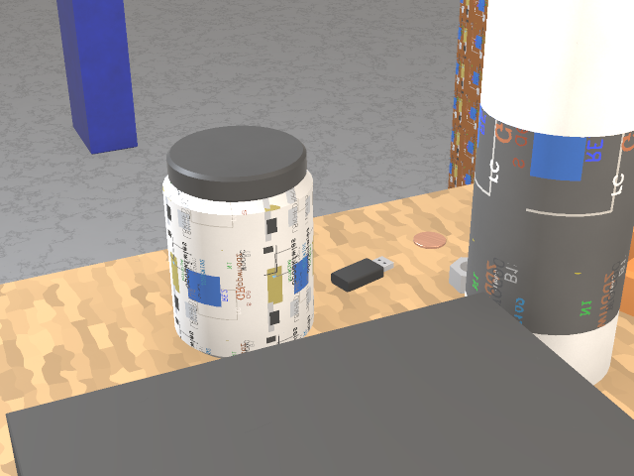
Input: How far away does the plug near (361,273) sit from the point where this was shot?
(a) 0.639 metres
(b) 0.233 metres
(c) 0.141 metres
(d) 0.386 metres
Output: (a)
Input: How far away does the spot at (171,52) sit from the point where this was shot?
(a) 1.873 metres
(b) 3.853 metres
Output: (b)
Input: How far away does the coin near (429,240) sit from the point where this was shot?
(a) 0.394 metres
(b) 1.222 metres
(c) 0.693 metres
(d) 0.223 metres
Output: (c)
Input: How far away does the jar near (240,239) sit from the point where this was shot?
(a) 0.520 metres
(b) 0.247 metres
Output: (a)
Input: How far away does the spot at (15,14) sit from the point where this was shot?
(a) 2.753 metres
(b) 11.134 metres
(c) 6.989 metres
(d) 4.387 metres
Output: (d)
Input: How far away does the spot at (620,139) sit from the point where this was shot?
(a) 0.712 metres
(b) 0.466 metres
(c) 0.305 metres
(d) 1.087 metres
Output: (b)
